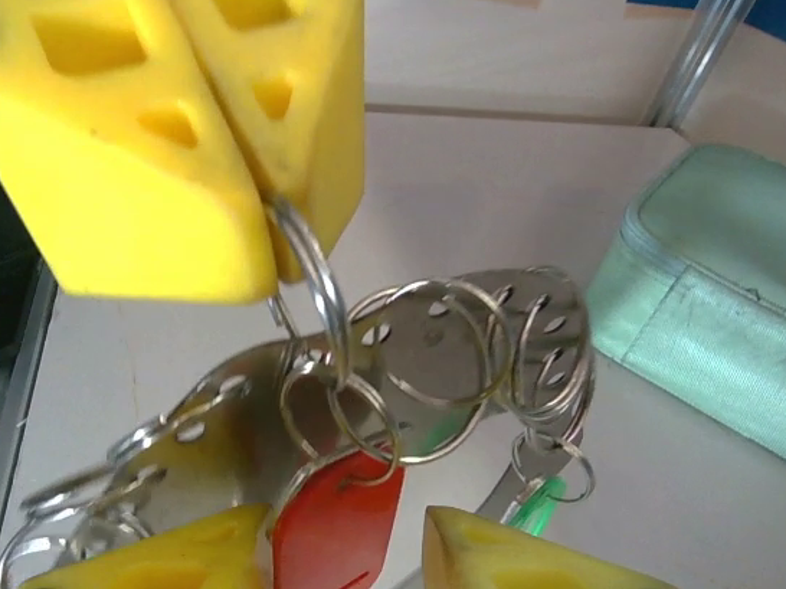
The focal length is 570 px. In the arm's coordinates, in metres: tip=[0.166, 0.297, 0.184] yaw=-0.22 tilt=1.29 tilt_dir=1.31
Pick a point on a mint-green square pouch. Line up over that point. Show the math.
Mint-green square pouch: at (697, 297)
Where the gripper would land: (342, 563)
Gap right in the picture ≈ 0.223 m
Gap up in the picture ≈ 0.215 m
Picture right, in the arm's axes = (cos(yaw), sin(yaw)) = (cos(-0.22), sin(-0.22)) = (0.976, -0.218)
Picture up, in the arm's axes = (-sin(yaw), cos(yaw)) = (0.218, 0.976)
Move = gap right · picture right + gap up · picture up = 0.223 · (0.976, -0.218) + 0.215 · (0.218, 0.976) = (0.265, 0.161) m
Goal = tip + move = (0.166, 0.297) + (0.265, 0.161) = (0.431, 0.458) m
Length of the move = √(0.265² + 0.161²) = 0.310 m
Already lined up (within 0.02 m)? 0.310 ≥ 0.02, so no
